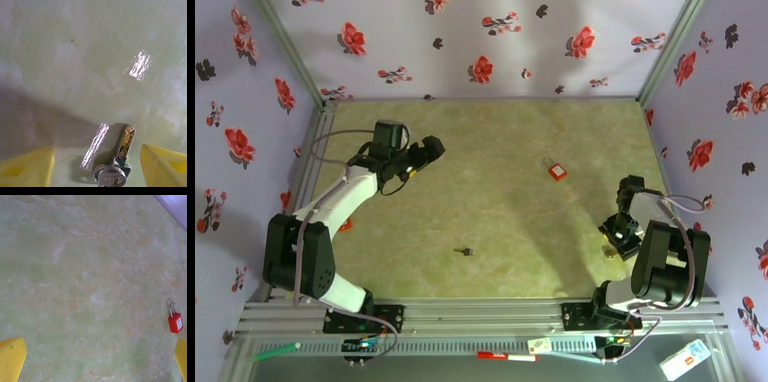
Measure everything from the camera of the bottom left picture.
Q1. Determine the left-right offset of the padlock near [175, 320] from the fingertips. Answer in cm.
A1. right by 20 centimetres

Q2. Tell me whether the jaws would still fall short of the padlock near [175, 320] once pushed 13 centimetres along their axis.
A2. yes

